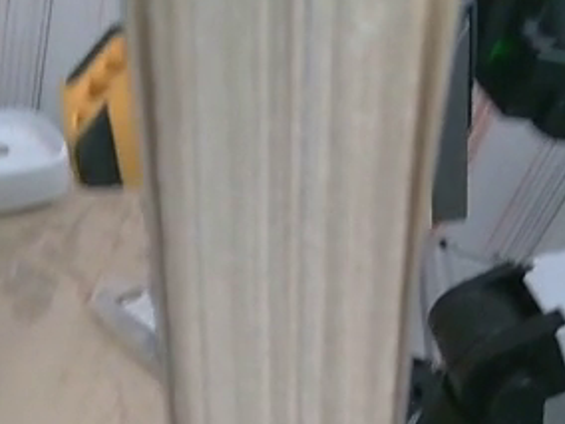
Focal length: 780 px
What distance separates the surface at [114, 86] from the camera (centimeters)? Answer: 25.4 cm from the camera.
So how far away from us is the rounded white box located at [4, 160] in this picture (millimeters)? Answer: Looks like 643 mm.
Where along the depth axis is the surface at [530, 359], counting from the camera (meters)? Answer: 0.445 m.
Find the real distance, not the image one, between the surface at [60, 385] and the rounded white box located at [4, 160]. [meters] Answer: Roughly 0.224 m.
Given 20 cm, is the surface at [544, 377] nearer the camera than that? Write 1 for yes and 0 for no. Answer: 0
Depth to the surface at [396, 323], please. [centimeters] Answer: I'd say 4.6 cm.
